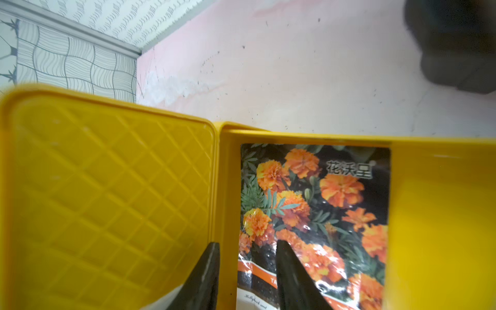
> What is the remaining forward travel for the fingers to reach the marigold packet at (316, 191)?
I'd say 41 mm.
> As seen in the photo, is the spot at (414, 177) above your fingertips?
Yes.
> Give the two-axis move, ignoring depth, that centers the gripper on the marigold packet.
Shift 51 mm to the right and 6 mm up.
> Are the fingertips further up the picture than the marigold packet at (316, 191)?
No.
